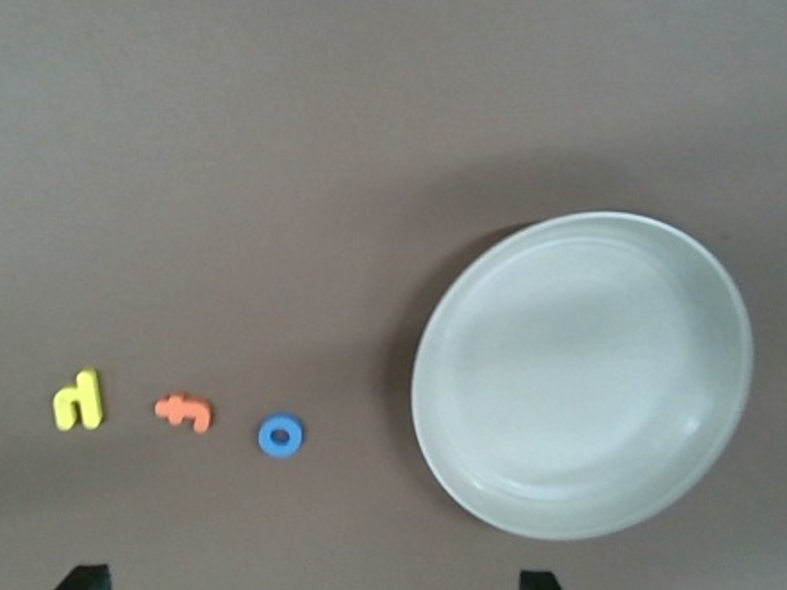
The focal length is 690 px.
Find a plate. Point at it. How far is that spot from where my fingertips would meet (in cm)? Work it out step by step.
Where the fingertips would meet: pixel (321, 585), depth ≈ 16.4 cm
Plate: pixel (582, 366), depth ≈ 40.9 cm
Forward = object depth − fingertip depth = 40.9 − 16.4 = 24.5 cm
Right of the fingertips ≈ 13.9 cm
Down from the fingertips ≈ -4.1 cm
Straight-line distance = √(forward² + right² + down²) = √(24.5² + 13.9² + (-4.1)²) = 28.5 cm
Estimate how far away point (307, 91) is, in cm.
35.3
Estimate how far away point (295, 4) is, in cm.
34.1
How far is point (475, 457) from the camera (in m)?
0.415
